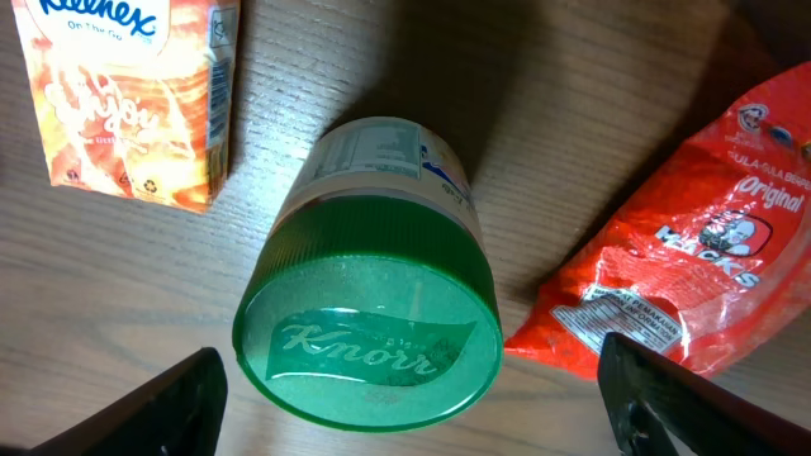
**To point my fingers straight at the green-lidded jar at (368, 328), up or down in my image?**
up

